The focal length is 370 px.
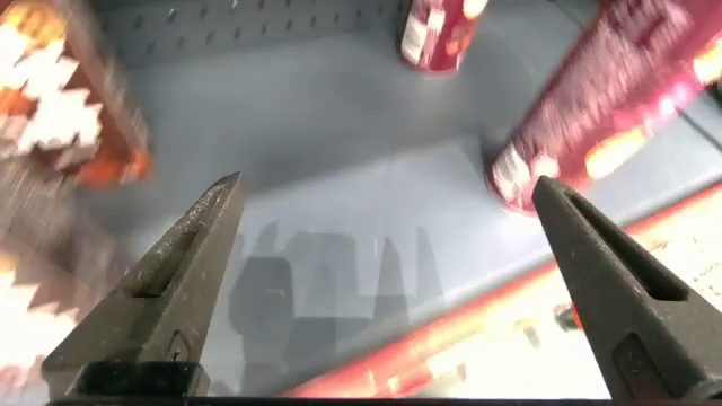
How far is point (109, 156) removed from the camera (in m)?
0.229

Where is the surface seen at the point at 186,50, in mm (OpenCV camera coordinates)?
(-150, -135, 310)

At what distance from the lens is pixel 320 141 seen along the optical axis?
11.32 inches

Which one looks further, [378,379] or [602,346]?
[378,379]

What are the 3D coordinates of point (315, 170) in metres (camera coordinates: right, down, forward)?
(-0.035, -0.028, 0.273)

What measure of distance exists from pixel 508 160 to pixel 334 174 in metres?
0.126

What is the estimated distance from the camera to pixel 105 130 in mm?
212

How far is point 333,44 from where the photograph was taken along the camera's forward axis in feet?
1.142

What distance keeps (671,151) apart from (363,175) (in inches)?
12.38

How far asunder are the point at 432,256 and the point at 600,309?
0.529 feet

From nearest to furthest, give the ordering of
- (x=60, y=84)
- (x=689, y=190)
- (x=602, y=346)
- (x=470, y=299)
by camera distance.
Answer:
(x=602, y=346) → (x=60, y=84) → (x=470, y=299) → (x=689, y=190)

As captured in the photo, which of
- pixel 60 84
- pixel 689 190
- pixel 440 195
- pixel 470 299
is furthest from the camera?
pixel 689 190

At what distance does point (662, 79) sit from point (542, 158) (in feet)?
0.251

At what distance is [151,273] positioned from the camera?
8.4 cm

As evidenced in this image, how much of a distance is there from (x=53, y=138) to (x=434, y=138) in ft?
0.841

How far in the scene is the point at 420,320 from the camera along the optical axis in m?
0.229

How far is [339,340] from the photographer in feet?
0.709

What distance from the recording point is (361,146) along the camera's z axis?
0.291 metres

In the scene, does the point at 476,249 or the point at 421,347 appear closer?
the point at 421,347

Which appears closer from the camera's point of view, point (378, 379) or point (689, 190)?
point (378, 379)

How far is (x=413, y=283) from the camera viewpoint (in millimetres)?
240

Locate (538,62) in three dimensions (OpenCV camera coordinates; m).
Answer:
(0.190, -0.158, 0.396)

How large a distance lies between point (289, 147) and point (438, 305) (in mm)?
157
